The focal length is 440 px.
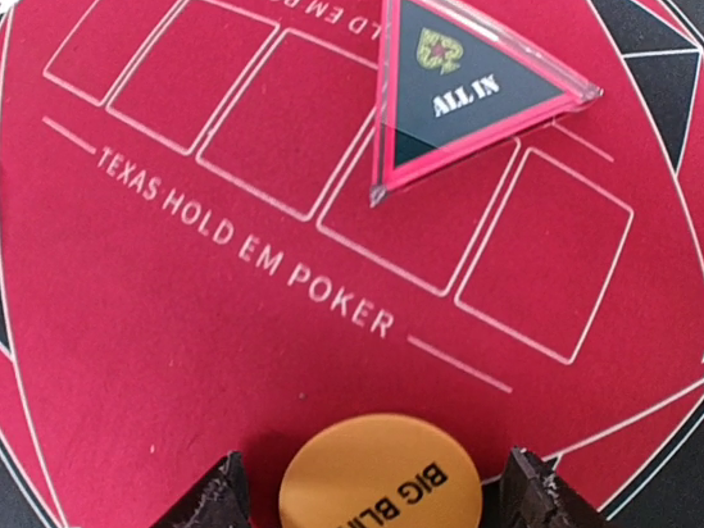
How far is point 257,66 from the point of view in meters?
0.11

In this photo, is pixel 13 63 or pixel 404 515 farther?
pixel 13 63

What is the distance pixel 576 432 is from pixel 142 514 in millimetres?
117

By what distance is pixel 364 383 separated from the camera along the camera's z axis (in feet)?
0.33

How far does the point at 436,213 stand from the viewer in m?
0.10

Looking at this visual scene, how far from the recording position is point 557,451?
9.5 centimetres

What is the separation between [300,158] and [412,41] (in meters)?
0.04

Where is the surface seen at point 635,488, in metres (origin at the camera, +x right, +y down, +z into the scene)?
(0.078, 0.064, 0.092)

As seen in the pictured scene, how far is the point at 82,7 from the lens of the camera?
0.12 meters

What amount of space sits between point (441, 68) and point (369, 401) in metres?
0.08

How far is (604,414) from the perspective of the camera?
0.313ft

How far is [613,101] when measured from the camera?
104 mm

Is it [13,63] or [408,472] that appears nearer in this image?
[408,472]

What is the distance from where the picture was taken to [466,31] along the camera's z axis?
0.338 ft

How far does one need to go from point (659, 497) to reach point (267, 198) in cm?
13.9

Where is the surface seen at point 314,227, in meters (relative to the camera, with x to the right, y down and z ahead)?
(-0.009, -0.009, 0.103)

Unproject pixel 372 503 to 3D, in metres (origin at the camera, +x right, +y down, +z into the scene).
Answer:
(0.004, 0.056, 0.092)

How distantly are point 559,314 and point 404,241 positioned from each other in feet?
0.14

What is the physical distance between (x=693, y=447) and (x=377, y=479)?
9.4cm

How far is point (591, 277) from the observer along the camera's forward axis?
0.326ft
